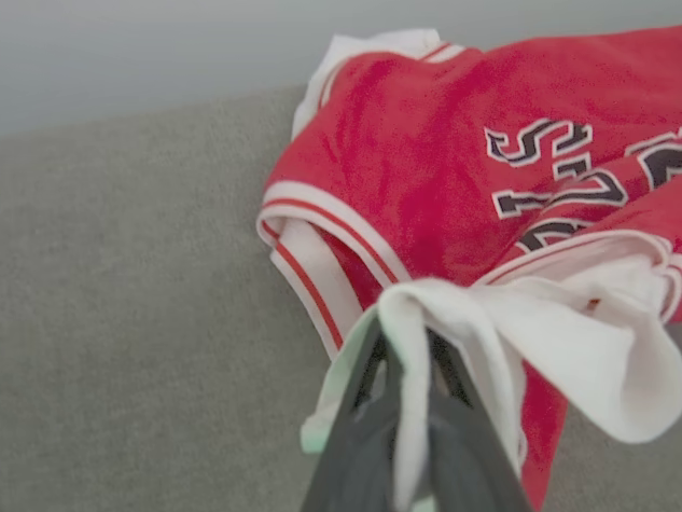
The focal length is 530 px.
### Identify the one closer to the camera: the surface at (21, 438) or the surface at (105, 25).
It's the surface at (21, 438).

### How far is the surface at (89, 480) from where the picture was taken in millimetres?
233 mm from the camera.

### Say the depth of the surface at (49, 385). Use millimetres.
252 mm, roughly.

